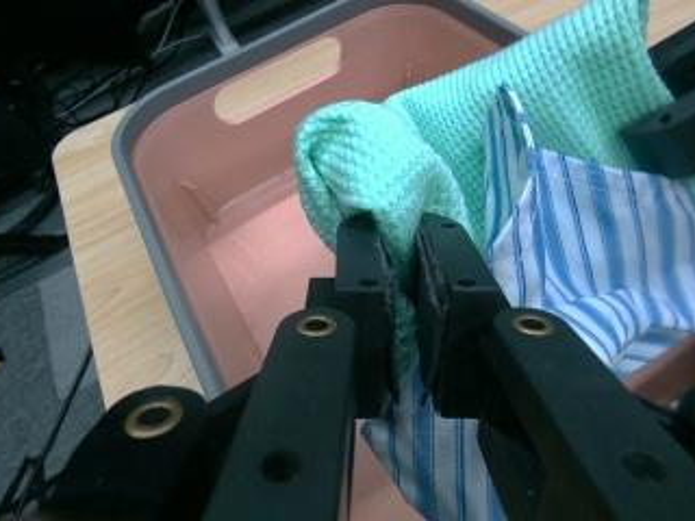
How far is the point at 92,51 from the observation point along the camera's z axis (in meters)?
1.497

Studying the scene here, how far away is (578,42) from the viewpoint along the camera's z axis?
0.121m

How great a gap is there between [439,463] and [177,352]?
202 millimetres

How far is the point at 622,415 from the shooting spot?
51 mm

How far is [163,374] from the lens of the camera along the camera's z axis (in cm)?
25.9

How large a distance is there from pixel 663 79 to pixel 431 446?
11.8 cm

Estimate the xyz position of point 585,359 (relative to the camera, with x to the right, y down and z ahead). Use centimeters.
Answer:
(3.2, 1.3, 6.1)

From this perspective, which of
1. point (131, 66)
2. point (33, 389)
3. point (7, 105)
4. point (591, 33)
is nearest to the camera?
point (591, 33)

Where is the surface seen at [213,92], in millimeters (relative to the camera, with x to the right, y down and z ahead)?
(-73, -93, 261)

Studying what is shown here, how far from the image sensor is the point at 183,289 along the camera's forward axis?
0.182 meters

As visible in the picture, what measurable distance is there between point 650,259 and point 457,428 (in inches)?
3.16

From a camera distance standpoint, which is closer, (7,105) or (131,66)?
(7,105)

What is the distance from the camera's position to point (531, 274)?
105mm

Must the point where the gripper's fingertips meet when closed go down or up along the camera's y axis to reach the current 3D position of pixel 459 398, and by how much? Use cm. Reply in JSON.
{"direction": "down", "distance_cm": 2.1}

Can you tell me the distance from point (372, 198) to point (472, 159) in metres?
0.053

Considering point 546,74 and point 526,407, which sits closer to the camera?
point 526,407

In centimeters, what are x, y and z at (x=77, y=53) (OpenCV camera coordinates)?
(-86.6, -66.5, 153.0)

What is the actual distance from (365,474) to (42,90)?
1871mm

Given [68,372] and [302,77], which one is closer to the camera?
[302,77]

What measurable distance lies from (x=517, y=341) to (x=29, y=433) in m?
1.184

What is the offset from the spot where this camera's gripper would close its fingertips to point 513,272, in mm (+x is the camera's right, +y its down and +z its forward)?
(24, 1, -6)

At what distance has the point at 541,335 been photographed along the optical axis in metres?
0.066

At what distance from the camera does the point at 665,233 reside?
0.423ft

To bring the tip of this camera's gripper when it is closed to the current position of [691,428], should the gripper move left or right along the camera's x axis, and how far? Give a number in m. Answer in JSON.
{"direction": "right", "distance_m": 0.025}

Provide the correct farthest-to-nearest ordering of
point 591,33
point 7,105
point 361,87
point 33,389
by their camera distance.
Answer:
1. point 7,105
2. point 33,389
3. point 361,87
4. point 591,33

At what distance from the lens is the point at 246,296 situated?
0.271 metres

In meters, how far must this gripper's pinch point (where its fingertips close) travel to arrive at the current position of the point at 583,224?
0.054
